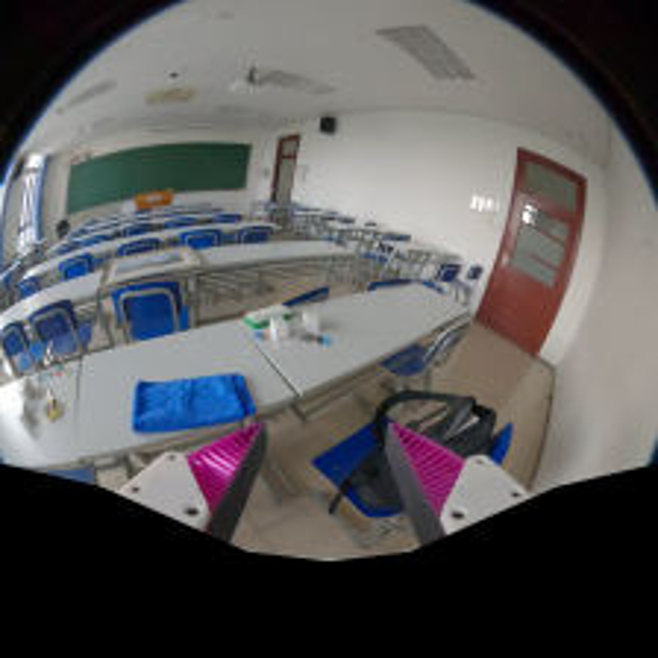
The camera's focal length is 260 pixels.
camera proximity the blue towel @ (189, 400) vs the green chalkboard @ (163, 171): blue towel
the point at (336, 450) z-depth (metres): 0.872
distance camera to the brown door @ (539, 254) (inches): 102.7
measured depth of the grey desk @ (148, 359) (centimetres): 60.6
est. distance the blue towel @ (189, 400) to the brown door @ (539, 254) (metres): 4.113
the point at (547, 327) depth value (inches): 108.5
